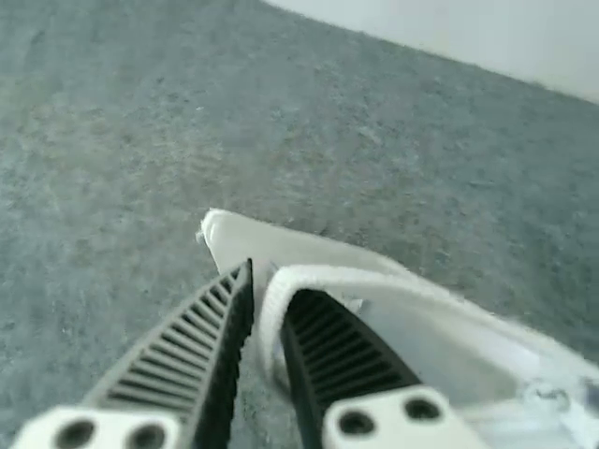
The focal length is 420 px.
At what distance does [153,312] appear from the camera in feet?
0.955

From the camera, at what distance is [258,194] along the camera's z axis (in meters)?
0.343

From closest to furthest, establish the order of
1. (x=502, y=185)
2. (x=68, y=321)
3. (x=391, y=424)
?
1. (x=391, y=424)
2. (x=68, y=321)
3. (x=502, y=185)

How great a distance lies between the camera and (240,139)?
365 mm

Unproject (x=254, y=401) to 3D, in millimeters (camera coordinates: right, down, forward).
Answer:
(-29, 112, 274)

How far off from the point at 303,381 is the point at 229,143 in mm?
297

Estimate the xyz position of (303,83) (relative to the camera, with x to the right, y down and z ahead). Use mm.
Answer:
(5, -138, 404)

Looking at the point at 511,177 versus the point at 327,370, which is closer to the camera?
the point at 327,370

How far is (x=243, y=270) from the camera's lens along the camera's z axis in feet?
0.433

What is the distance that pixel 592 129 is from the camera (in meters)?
0.411

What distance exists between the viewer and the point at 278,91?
39.5 cm

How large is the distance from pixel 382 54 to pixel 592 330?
31.4cm

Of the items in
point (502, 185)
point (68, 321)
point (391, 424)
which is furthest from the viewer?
point (502, 185)

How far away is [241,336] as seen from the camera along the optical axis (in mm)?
115

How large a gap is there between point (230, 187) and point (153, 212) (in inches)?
2.46

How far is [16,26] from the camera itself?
374 millimetres

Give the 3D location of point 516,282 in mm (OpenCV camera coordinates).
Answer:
(170, 43, 332)

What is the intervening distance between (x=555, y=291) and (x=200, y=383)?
33.1cm

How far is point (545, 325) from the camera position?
32.0 centimetres

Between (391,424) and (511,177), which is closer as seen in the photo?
(391,424)

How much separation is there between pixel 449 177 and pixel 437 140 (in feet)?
0.132

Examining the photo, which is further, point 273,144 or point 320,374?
point 273,144

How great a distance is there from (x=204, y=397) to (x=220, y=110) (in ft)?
1.069
